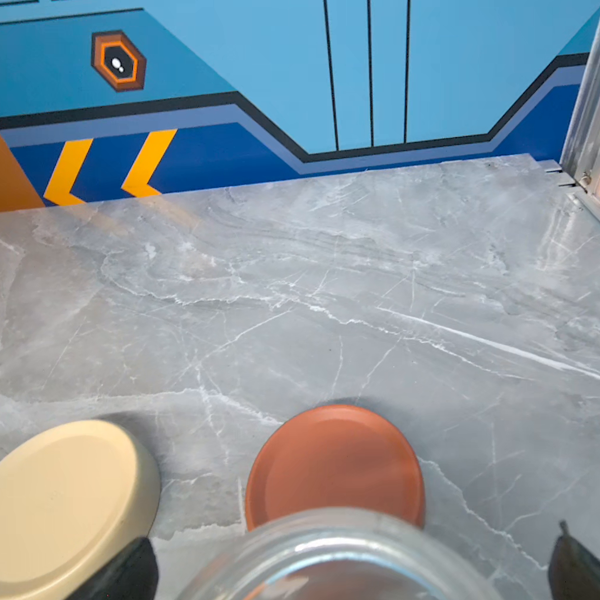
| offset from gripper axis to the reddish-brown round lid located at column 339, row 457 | 8 mm to the left and 49 mm down |
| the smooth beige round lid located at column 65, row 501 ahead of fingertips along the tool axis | 69 mm |
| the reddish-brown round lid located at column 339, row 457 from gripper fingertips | 99 mm |
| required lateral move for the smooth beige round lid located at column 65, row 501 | left |
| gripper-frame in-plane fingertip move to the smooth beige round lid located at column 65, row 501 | 136 mm to the left and 61 mm down |
